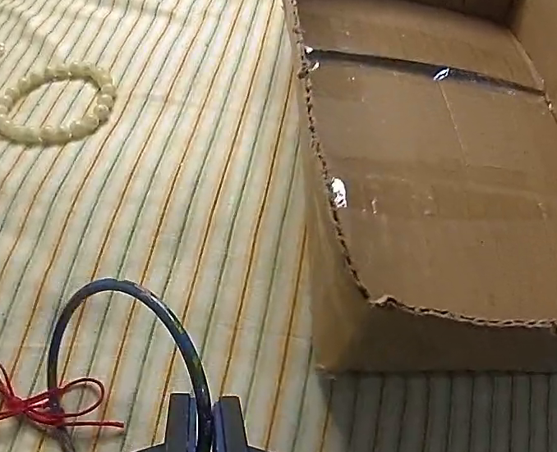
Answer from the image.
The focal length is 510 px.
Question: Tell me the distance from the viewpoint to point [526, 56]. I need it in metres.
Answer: 0.292

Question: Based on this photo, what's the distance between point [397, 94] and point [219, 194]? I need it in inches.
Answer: 4.3

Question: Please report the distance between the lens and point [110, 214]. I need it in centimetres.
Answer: 19.5

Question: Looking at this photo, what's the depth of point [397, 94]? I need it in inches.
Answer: 9.8

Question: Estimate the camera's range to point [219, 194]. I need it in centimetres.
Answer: 20.6

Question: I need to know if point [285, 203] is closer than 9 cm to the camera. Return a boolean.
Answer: False

